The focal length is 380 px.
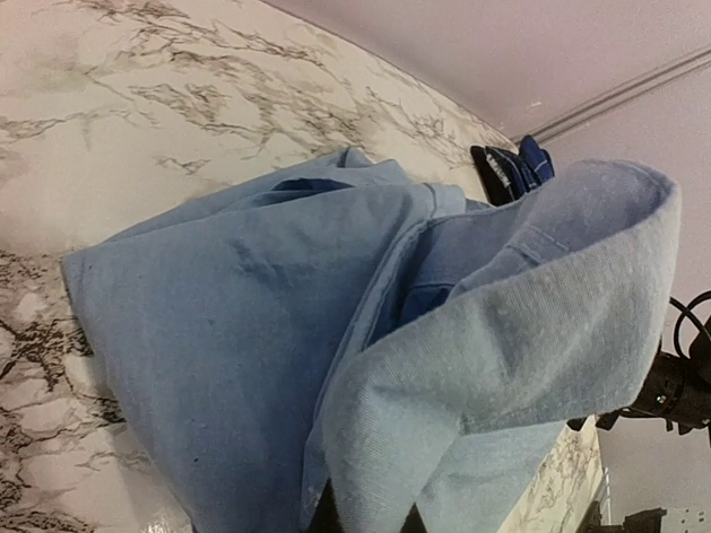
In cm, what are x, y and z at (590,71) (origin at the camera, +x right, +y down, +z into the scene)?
(41.9, -35.4, 53.4)

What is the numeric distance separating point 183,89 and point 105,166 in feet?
0.277

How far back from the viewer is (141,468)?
141mm

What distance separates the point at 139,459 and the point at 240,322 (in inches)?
3.30

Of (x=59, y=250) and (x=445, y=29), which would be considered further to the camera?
(x=445, y=29)

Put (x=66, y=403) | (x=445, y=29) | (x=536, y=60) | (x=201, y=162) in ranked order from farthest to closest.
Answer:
(x=536, y=60) → (x=445, y=29) → (x=201, y=162) → (x=66, y=403)

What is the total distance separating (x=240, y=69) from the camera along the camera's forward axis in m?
0.265

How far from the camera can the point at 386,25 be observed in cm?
41.0

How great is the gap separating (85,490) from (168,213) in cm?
14.8

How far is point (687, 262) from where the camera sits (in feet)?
1.694

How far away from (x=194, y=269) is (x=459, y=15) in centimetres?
45.2

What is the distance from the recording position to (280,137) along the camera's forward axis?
0.272 meters

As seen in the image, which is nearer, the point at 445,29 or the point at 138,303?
the point at 138,303

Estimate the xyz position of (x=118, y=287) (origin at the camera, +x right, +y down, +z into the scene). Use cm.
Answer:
(-10.9, 0.9, 15.1)

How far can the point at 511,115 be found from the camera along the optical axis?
2.163ft

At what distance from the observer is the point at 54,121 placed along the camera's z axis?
0.516 feet

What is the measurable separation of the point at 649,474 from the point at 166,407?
0.845 meters

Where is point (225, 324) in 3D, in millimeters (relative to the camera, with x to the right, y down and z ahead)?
(-58, 26, 163)

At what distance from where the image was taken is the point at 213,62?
24.8 centimetres

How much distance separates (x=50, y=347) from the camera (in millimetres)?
132

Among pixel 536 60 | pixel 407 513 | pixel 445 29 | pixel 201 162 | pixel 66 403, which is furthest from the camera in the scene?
pixel 536 60

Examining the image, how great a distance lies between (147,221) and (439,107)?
43.4cm

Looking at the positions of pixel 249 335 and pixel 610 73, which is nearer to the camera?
pixel 249 335
